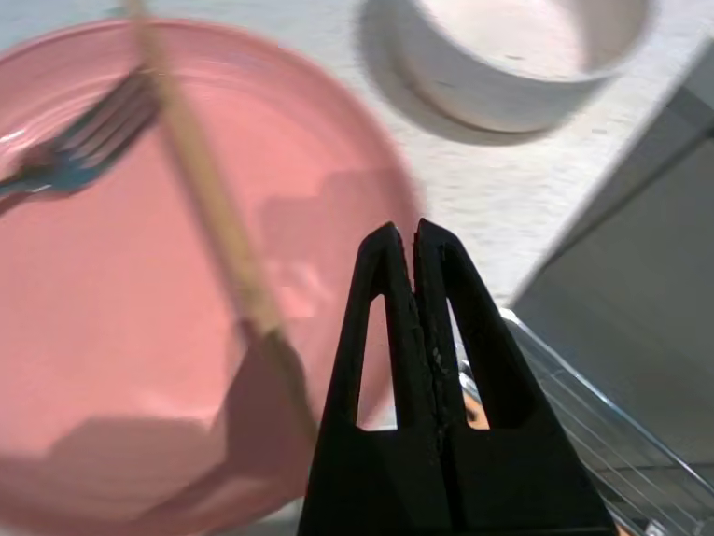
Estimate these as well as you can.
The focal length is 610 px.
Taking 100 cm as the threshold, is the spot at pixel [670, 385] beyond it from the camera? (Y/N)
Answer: N
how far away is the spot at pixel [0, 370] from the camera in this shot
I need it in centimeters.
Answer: approximately 22.9 cm
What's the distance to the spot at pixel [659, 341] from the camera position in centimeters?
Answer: approximately 60.2 cm
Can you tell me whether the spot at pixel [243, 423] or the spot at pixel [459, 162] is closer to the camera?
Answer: the spot at pixel [243, 423]
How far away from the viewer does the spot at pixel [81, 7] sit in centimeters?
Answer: approximately 31.2 cm
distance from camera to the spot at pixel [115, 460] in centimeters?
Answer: approximately 22.1 cm
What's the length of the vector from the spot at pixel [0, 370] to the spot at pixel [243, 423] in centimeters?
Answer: approximately 9.4 cm
